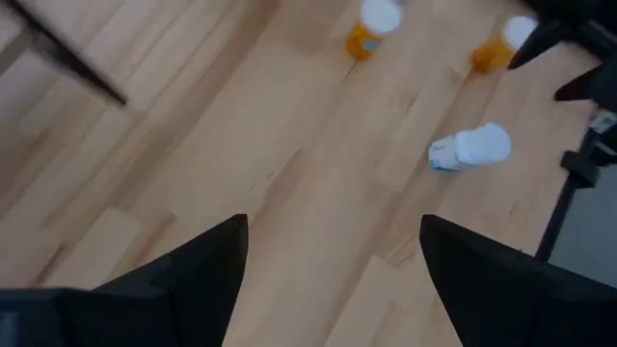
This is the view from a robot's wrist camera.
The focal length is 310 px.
> Suppose a robot drags the white cap at (x=522, y=25) a little to the right. Relative to the image, is that toward the centre or away from the centre?
away from the centre
> In a Cartesian frame with y pointing up over the image, would subtracting the y of the white cap at (x=522, y=25) from the y of the white bottle at (x=476, y=147) give a positive or negative number?
negative
